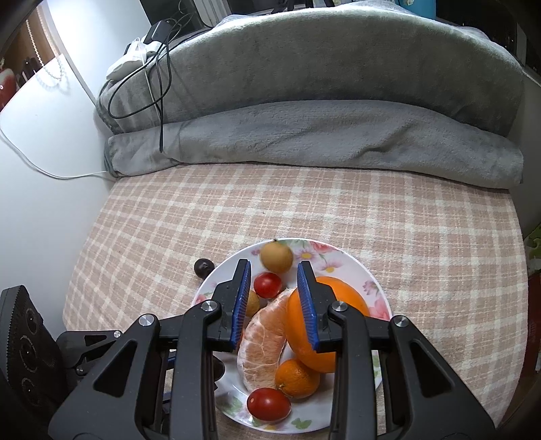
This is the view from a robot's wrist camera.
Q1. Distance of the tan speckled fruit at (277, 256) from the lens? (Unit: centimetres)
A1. About 17.5 cm.

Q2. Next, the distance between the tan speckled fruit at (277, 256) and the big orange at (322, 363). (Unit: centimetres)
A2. About 9.5 cm.

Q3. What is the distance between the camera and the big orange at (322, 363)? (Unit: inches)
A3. About 4.2 in.

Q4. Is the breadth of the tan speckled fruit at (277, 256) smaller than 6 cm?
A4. Yes.

